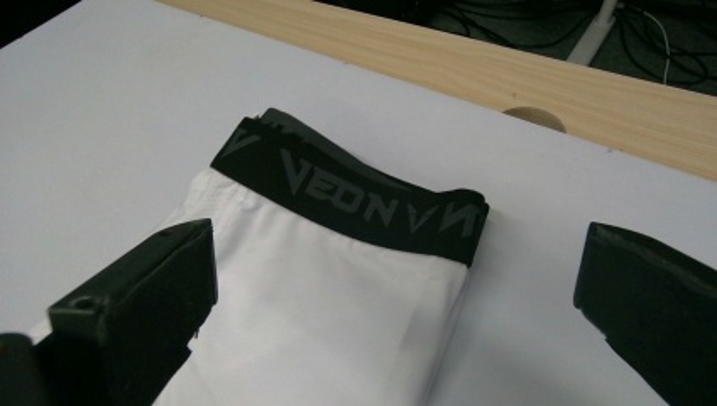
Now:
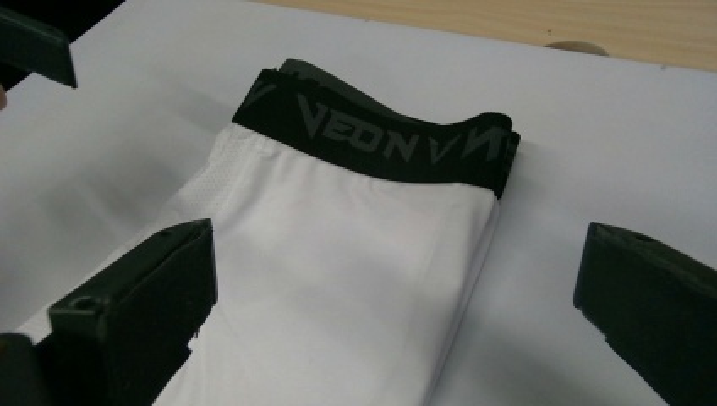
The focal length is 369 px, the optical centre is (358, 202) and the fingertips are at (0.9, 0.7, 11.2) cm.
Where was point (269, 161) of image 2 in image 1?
[250, 213]
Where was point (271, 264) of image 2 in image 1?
[250, 320]
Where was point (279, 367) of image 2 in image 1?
out of view
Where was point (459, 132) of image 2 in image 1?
[436, 203]
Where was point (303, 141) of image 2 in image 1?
[285, 196]
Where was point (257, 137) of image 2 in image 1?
[238, 188]
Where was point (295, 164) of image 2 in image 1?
[276, 219]
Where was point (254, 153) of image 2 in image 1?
[234, 203]
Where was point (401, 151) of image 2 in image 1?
[381, 215]
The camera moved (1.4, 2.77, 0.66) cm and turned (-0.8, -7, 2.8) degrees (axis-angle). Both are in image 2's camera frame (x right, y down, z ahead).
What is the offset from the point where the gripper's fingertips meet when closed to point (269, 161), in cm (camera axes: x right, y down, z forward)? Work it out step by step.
Same point in image 1: (250, 213)
Lens distortion: small
With the camera's turn undone = (250, 213) rotated by (0.8, 7, -2.8) degrees = (298, 212)
Parallax in y = 212 - 161 = 51 px
Pixels from centre = 212 - 202 = 10 px
Depth = (focal length * move down - pixels from centre * move ahead) / parallax = (369 * 2.77 - 10 * 0.66) / 51 = (1022.13 - 6.6) / 51 = 1015.53 / 51 = 19.9 cm
Right of the camera = (x - centre x) * depth / focal length = (269 - 358) * 19.9 / 369 = -4.8 cm
Down from the camera = (y - centre y) * depth / focal length = (161 - 202) * 19.9 / 369 = -2.2 cm
From the fingertips = (right, down, depth) - fingertips = (-4.8, -2.2, 19.9) - (0.9, 0.7, 11.2) = (-5.7, -2.9, 8.7) cm
Is that point where the fingertips would close? no
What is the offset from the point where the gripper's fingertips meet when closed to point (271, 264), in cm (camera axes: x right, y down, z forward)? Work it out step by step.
Same point in image 1: (250, 320)
Lens distortion: small
With the camera's turn undone = (250, 320) rotated by (0.8, 7, -2.8) degrees = (303, 315)
Parallax in y = 315 - 264 = 51 px
Pixels from centre = 315 - 202 = 113 px
Depth = (focal length * move down - pixels from centre * move ahead) / parallax = (369 * 2.77 - 113 * 0.66) / 51 = (1022.13 - 74.58) / 51 = 947.55 / 51 = 18.6 cm
Right of the camera = (x - centre x) * depth / focal length = (271 - 358) * 18.6 / 369 = -4.4 cm
Down from the camera = (y - centre y) * depth / focal length = (264 - 202) * 18.6 / 369 = 3.1 cm
From the fingertips = (right, down, depth) - fingertips = (-4.4, 3.1, 18.6) - (0.9, 0.7, 11.2) = (-5.3, 2.4, 7.4) cm
Is that point where the fingertips would close? no
